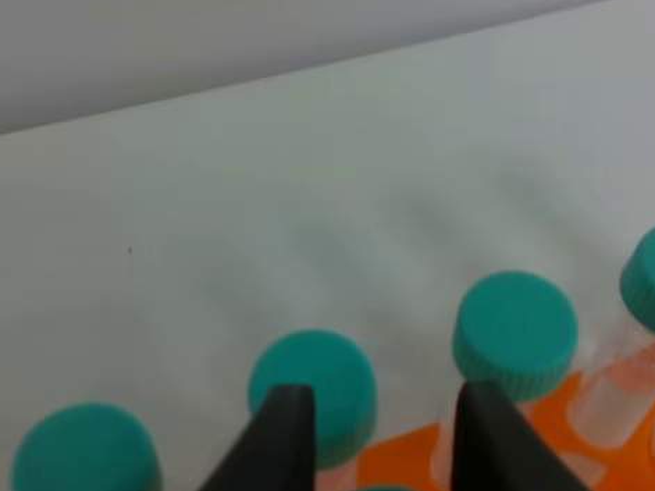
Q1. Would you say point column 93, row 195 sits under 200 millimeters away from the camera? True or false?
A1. False

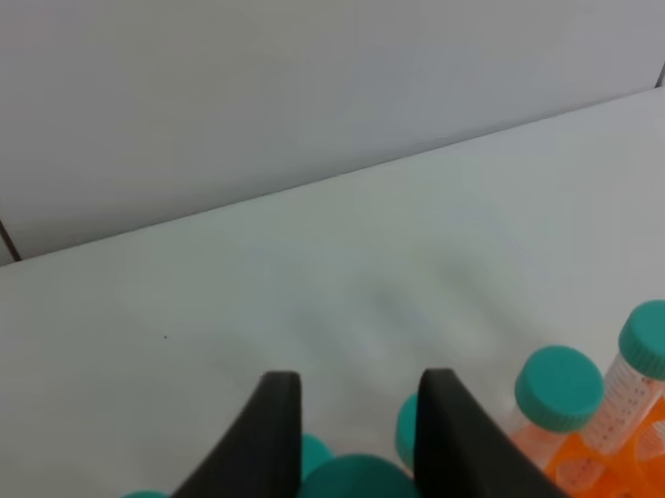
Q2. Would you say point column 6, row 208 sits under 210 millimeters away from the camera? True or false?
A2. False

